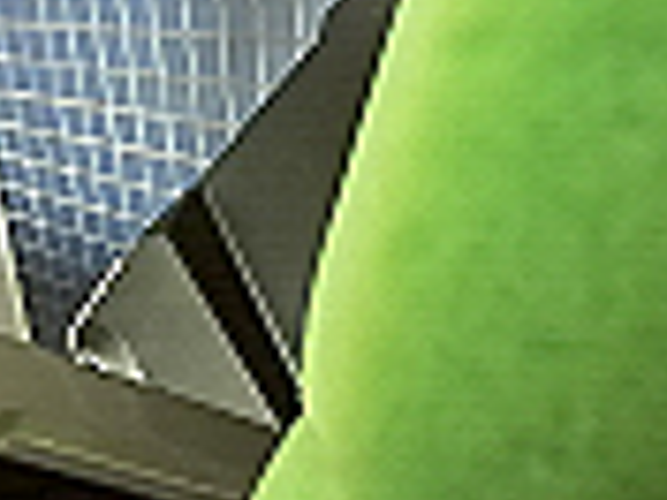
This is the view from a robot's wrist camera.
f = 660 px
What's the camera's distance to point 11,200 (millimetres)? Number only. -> 1112
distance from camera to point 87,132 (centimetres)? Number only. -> 93.7
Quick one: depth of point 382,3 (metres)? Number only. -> 0.333
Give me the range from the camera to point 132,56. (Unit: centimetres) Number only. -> 83.0
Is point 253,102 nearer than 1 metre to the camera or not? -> Yes.
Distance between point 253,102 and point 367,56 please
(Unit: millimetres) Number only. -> 422
